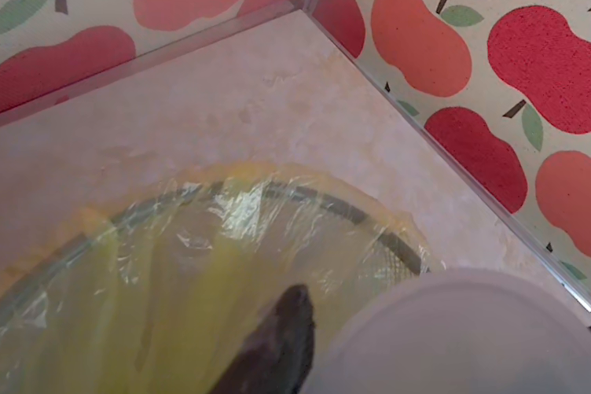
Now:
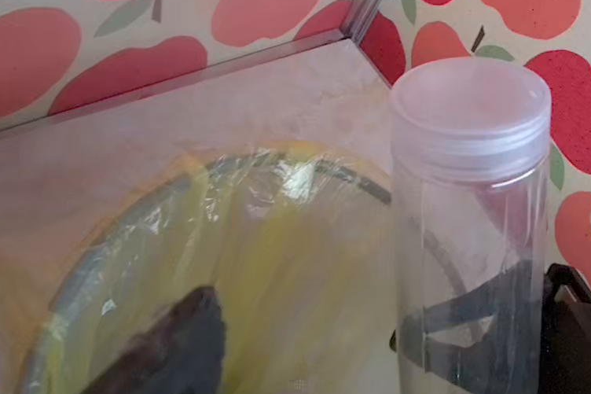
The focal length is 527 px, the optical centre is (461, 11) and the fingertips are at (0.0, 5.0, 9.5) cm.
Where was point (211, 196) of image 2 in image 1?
[125, 255]
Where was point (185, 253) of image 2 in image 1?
[96, 333]
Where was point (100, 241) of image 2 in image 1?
out of view
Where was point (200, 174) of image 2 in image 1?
[104, 231]
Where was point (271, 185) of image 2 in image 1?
[206, 228]
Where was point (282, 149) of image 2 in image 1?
[217, 179]
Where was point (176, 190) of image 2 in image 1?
[70, 261]
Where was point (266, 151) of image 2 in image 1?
[196, 185]
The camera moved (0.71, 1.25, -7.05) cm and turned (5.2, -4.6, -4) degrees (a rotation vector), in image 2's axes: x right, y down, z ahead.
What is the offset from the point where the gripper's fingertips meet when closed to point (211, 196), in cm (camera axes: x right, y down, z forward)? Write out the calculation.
Same point in image 1: (125, 255)
Lens distortion: small
Without the rotation = (125, 255) rotated by (-5.2, 4.6, 4) degrees = (151, 279)
Shift in y = 279 - 196 = 83 px
Pixels from centre = 279 - 11 = 268 px
Depth = (focal length × move down - pixels from centre × move ahead) / shift = (527 × 1.25 - 268 × (-7.05)) / 83 = (658.75 - (-1889.4)) / 83 = 2548.15 / 83 = 30.7 cm
Right of the camera ≈ -14.5 cm
Down from the camera ≈ 10.0 cm
Offset = (right, down, depth) - fingertips = (-14.5, 10.0, 30.7) - (0.0, 5.0, 9.5) = (-14.5, 5.0, 21.2) cm
Between the fingers? no
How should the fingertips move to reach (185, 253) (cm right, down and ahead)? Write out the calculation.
Same point in image 1: (96, 333)
Lens distortion: small
Without the rotation = (96, 333) rotated by (-5.2, 4.6, 4) degrees = (114, 357)
Shift in y = 357 - 253 = 104 px
Pixels from centre = 357 - 11 = 346 px
Depth = (focal length × move down - pixels from centre × move ahead) / shift = (527 × 1.25 - 346 × (-7.05)) / 104 = (658.75 - (-2439.3)) / 104 = 3098.05 / 104 = 29.8 cm
Right of the camera ≈ -15.6 cm
Down from the camera ≈ 12.8 cm
Offset = (right, down, depth) - fingertips = (-15.6, 12.8, 29.8) - (0.0, 5.0, 9.5) = (-15.6, 7.8, 20.3) cm
Between the fingers? no
